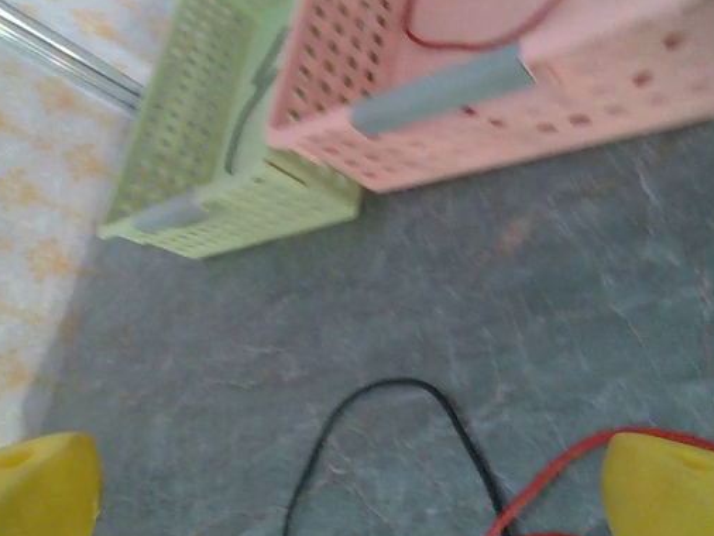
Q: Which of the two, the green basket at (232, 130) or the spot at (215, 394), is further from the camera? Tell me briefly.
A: Probably the green basket at (232, 130).
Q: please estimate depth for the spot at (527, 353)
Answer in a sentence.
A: The camera is 239 millimetres from the spot at (527, 353).
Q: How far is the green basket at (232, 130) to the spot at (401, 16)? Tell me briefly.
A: Straight line: 200 millimetres.
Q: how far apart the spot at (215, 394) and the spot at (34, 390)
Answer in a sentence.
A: The distance is about 399 millimetres.
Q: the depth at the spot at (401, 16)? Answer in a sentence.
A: It's roughly 373 millimetres from the lens.
